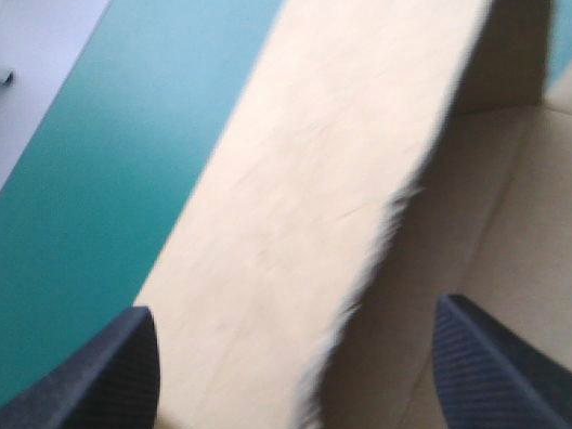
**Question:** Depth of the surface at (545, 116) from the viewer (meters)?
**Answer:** 0.375

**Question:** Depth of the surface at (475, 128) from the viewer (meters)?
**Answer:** 0.395

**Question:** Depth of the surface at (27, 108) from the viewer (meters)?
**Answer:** 1.820

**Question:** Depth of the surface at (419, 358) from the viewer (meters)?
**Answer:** 0.385

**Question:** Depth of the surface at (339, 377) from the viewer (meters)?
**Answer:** 0.404

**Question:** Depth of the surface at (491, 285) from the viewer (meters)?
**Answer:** 0.369

